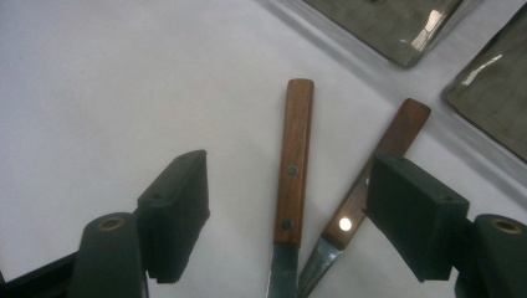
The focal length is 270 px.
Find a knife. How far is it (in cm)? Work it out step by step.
Pixel: (282, 284)
Edges: (278, 187), (304, 190)
Span in the image = √((304 − 278)² + (190 − 187)²) = 26 px
Actual span ≈ 1.3 cm
Distance = focal length × actual span ÷ span in the image = 270 × 1.3 ÷ 26 = 13.5 cm
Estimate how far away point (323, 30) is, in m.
0.195
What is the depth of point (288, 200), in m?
0.136
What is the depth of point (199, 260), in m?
0.136
